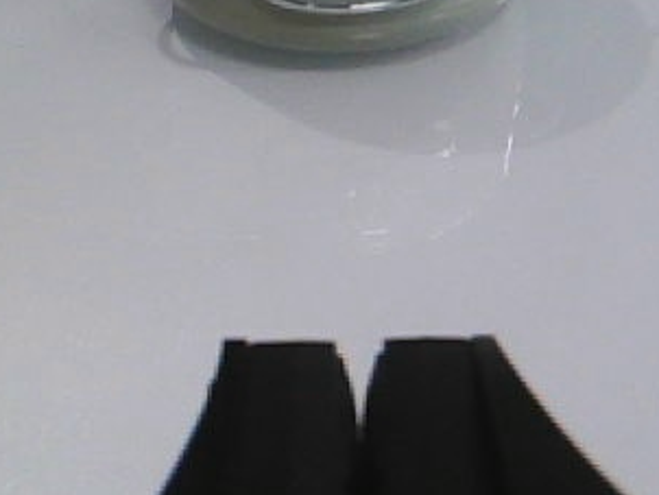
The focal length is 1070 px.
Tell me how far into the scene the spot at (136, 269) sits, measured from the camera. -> Approximately 50.0 cm
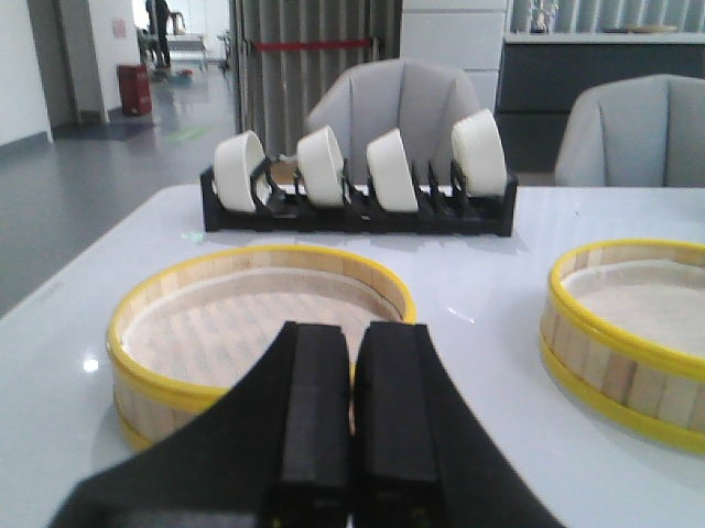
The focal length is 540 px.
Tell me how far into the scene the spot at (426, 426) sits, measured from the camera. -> Approximately 8.1 cm
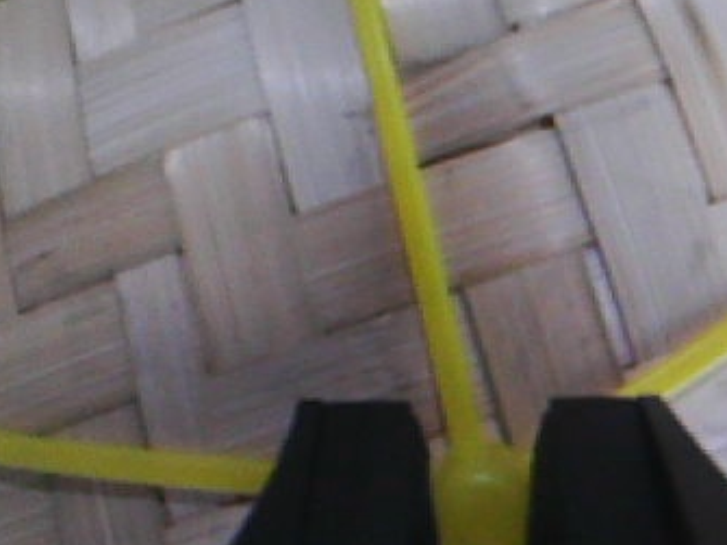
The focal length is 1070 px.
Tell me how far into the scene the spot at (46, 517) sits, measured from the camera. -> Approximately 14.8 cm
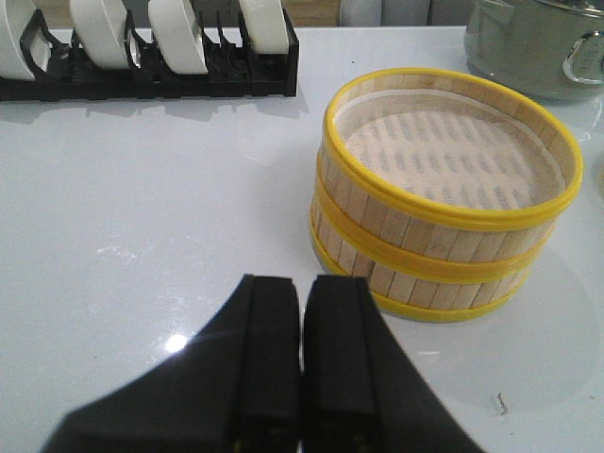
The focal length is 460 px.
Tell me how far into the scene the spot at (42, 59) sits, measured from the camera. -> Approximately 61.4 cm
